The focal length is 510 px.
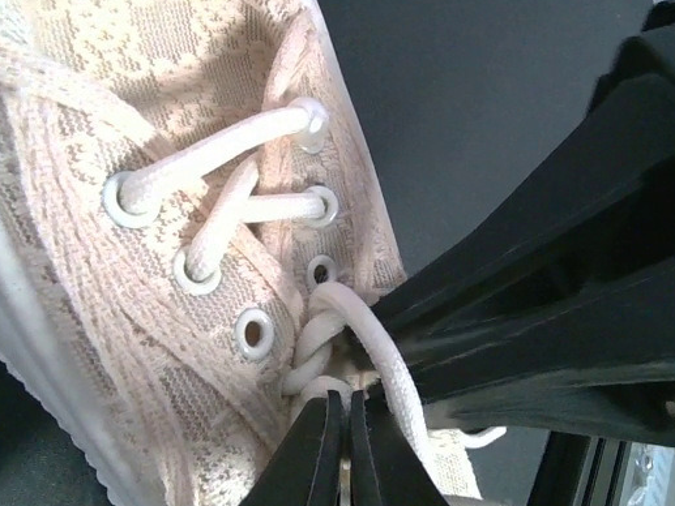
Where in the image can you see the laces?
[375, 335]

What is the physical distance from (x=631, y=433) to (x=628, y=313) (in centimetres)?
4.8

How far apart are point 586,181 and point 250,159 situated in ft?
0.203

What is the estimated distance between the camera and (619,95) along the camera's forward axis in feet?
0.312

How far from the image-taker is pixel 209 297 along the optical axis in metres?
0.085

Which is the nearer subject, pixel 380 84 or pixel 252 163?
pixel 252 163

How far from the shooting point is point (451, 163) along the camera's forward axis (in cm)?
22.7

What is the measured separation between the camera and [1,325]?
7.7cm

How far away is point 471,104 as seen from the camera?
0.243 m

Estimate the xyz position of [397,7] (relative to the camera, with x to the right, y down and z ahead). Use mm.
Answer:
(25, -102, 211)

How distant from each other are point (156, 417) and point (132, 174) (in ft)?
0.124

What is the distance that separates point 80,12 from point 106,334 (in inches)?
2.24

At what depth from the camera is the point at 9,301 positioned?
0.073 m

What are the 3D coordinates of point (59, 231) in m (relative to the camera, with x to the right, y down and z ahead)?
(-0.039, -0.003, 0.072)

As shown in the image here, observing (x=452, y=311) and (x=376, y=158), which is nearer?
(x=452, y=311)

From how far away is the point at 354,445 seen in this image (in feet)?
0.234

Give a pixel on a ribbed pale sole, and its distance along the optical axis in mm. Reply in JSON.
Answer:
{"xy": [20, 368], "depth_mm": 84}

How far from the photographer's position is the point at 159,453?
78mm

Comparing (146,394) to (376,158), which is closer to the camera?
(146,394)
